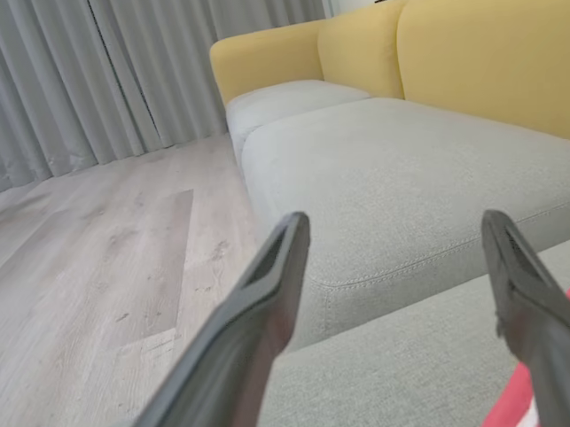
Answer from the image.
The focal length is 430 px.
Q1. hey which is further back, the spot at (0, 367) or the spot at (37, 96)
A1. The spot at (37, 96)

Q2. Tell me the distance from the camera to the spot at (142, 261).
A2. 5.3 ft

Q3. Find out if the spot at (102, 47) is farther than 27 ft from the camera
A3. No

Q4. What's the distance to the spot at (356, 15) from the camera position?
A4. 6.1 ft

